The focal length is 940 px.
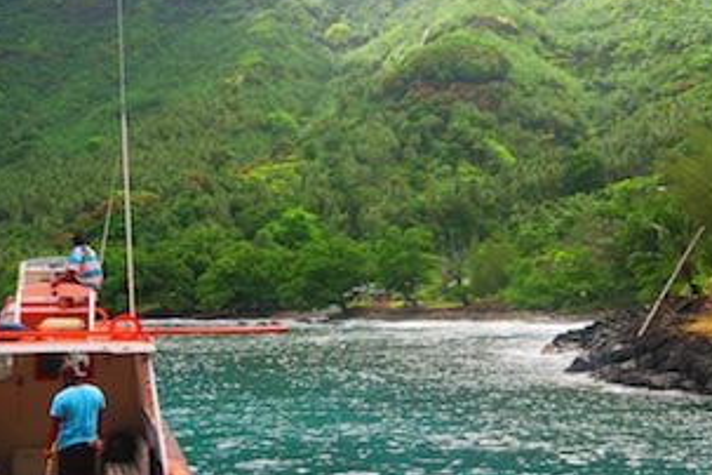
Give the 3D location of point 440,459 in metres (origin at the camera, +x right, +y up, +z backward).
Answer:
(2.18, -5.61, -24.07)

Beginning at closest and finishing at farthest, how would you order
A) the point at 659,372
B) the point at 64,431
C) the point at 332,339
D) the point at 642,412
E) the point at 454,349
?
the point at 64,431, the point at 642,412, the point at 659,372, the point at 454,349, the point at 332,339

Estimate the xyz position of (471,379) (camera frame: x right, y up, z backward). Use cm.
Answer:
(520, -634, -4218)

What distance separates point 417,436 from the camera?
27.9m

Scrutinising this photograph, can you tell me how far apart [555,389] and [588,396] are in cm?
266

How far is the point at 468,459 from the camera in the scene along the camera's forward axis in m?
23.9

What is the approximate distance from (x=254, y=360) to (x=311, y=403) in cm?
2195

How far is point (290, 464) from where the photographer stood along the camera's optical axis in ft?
80.0

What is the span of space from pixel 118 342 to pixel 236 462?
33.6 feet

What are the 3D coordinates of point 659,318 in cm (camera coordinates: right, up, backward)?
(1570, -420, -4789)

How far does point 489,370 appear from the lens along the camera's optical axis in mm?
46180

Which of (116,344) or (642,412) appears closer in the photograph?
(116,344)

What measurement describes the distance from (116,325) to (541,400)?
21.4 m

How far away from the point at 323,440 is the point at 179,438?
4455mm

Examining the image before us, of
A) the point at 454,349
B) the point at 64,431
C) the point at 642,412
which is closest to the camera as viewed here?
the point at 64,431

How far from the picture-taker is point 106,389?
18.2 meters

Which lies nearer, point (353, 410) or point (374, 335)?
point (353, 410)

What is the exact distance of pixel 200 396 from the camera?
40.9 m

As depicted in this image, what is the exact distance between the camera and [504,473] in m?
21.9

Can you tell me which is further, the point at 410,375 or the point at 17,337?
the point at 410,375

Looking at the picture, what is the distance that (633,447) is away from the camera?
79.6ft

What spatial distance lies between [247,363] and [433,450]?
32.6 meters

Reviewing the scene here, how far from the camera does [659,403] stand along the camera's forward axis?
106 feet
